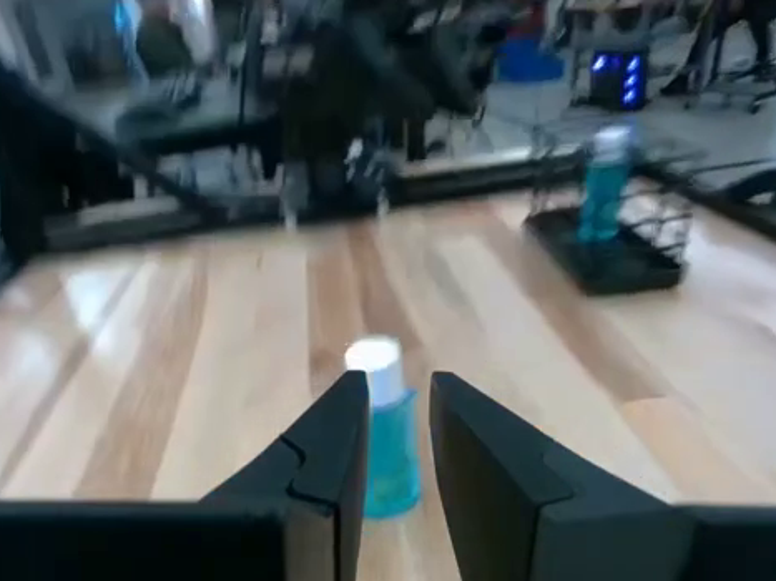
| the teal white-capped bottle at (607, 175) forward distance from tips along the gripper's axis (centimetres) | 35 |
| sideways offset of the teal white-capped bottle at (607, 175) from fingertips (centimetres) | right by 20 |
